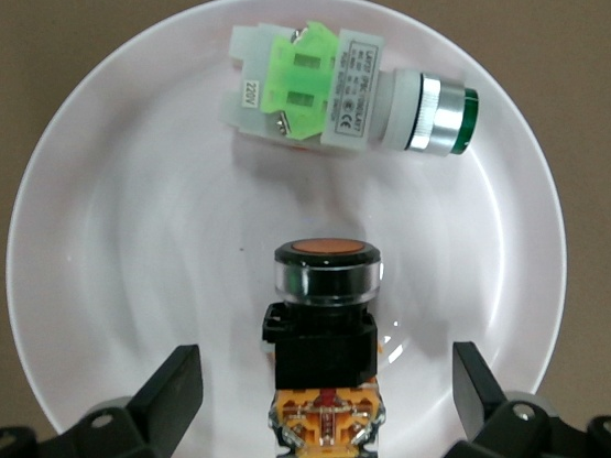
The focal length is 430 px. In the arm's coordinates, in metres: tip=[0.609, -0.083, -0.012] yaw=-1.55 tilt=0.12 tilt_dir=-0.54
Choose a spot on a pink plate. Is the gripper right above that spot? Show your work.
Pink plate: at (122, 261)
Going straight down, the gripper lands at: (326, 350)
Gap right in the picture ≈ -0.073 m
Gap up in the picture ≈ 0.037 m
Picture right, in the arm's axes = (cos(yaw), sin(yaw)) = (cos(-1.55), sin(-1.55)) = (0.021, -1.000)
Picture up, in the arm's axes = (-sin(yaw), cos(yaw)) = (1.000, 0.021)
Move = gap right × picture right + gap up × picture up = -0.073 × (0.021, -1.000) + 0.037 × (1.000, 0.021) = (0.035, 0.074) m
Target = tip + move = (0.609, -0.083) + (0.035, 0.074) = (0.644, -0.009) m
Length of the move = √(0.035² + 0.074²) = 0.082 m
Lined up (within 0.02 m)? 0.082 ≥ 0.02, so no
